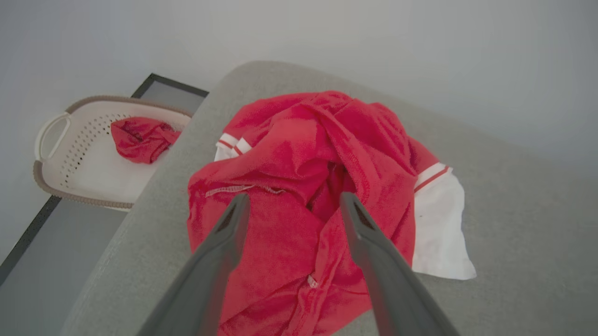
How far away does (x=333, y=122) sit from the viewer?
199mm

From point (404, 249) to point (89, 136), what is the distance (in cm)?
67.3

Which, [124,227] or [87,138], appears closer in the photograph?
[124,227]

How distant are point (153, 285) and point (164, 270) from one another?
0.014m

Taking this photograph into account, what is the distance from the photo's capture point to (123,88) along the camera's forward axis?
590 millimetres

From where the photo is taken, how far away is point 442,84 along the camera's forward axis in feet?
1.473

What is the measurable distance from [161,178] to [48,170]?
371 mm

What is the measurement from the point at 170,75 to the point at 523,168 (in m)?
0.847

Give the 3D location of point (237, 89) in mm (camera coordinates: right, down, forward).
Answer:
(-87, -104, 330)

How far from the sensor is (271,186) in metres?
0.199

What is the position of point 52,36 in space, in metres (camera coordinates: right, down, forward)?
(-0.432, -0.223, 0.376)

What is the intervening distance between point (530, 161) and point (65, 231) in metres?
0.862

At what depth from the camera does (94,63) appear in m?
0.479

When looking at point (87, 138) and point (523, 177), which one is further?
point (87, 138)

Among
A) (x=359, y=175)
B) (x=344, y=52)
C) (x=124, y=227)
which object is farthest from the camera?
(x=344, y=52)

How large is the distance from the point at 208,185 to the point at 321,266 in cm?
12.2

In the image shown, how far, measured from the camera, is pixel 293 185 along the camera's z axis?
197mm

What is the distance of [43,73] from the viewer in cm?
38.5

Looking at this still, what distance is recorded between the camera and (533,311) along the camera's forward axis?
212 mm

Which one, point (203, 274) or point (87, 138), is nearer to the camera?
point (203, 274)

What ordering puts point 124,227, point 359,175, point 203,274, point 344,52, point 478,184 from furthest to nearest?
1. point 344,52
2. point 478,184
3. point 124,227
4. point 359,175
5. point 203,274

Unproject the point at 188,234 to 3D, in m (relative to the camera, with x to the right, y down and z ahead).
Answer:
(-0.103, 0.070, 0.216)

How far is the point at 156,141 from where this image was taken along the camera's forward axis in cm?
51.2
